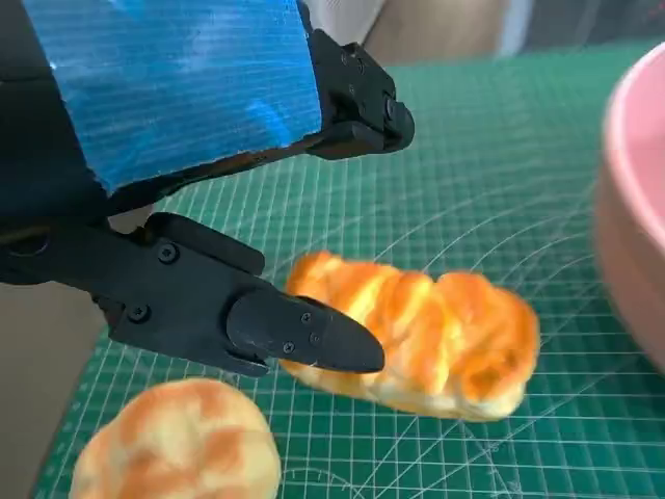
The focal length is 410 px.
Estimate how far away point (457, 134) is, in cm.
29.1
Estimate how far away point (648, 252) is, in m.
0.115
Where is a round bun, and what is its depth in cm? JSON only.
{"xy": [178, 448], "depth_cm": 14.1}
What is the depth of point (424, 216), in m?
0.251
